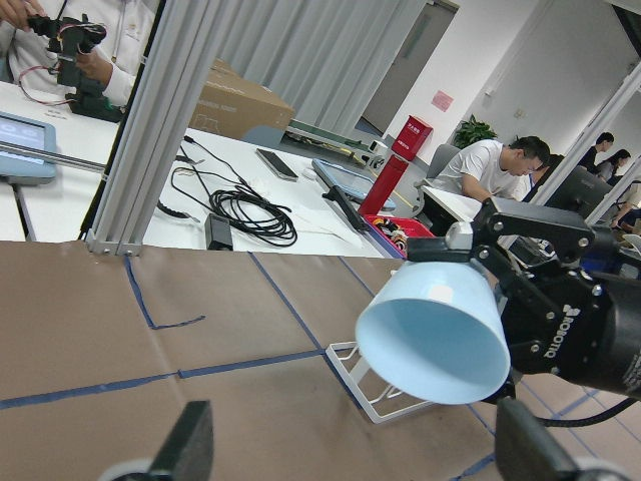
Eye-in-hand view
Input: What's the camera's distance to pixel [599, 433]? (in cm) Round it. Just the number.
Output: 94
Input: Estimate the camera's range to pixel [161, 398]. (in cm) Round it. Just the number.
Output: 50
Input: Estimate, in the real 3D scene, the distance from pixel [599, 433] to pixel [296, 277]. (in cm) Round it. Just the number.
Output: 70
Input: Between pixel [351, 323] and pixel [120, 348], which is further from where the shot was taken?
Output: pixel [351, 323]
